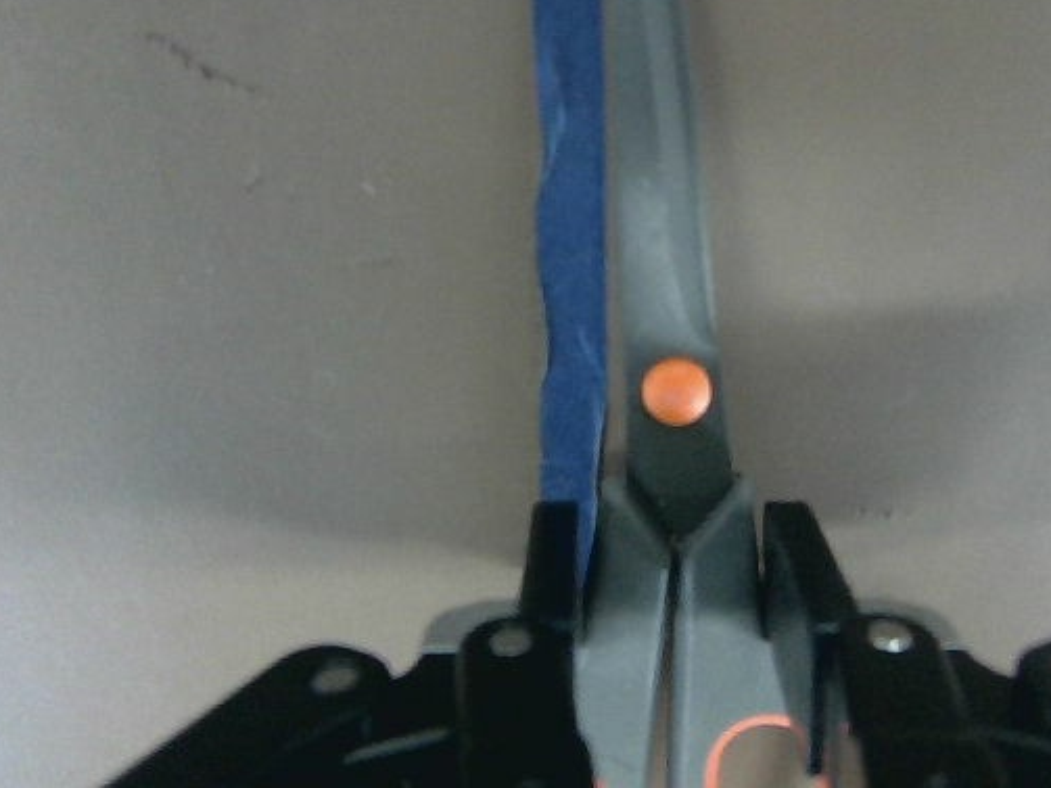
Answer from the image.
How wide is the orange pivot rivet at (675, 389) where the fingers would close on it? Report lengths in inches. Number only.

0.4

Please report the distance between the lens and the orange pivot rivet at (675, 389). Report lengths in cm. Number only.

14.7

